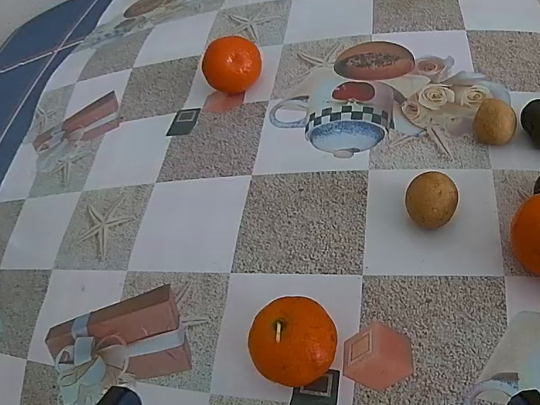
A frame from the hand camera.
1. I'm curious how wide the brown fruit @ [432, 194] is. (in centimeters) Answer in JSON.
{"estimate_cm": 2.4}
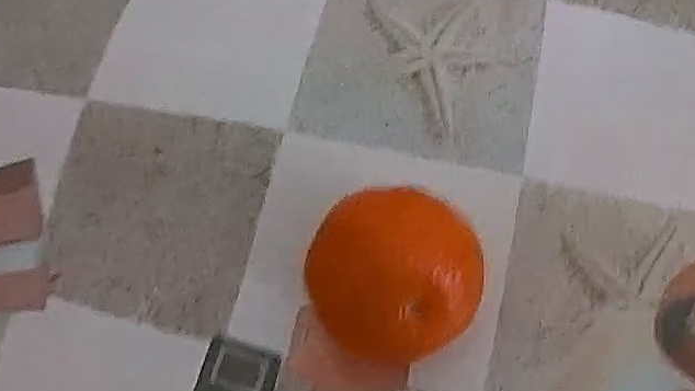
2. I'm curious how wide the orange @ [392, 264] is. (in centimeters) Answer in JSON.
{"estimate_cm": 3.9}
